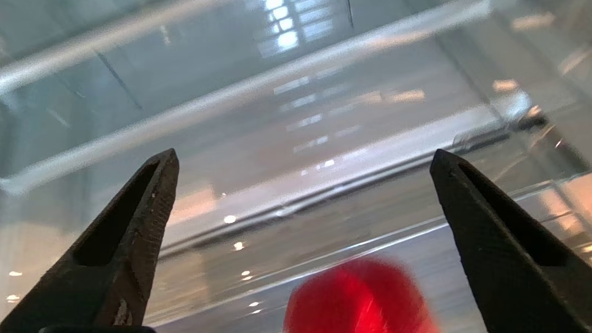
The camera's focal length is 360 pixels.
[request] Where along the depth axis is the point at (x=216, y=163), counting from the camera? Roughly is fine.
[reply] I'd say 12 inches.
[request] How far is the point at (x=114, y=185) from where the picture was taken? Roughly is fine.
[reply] The camera is 12 inches from the point at (x=114, y=185).
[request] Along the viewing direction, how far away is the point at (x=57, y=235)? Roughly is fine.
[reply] About 12 inches.
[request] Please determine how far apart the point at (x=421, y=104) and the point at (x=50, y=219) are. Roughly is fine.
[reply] I'd say 14 inches.
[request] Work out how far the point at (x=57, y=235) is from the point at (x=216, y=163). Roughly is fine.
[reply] About 6 inches, straight-line.
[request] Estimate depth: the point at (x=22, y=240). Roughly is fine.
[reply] Depth: 12 inches.
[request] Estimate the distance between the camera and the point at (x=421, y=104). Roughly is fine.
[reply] It's roughly 12 inches from the lens.
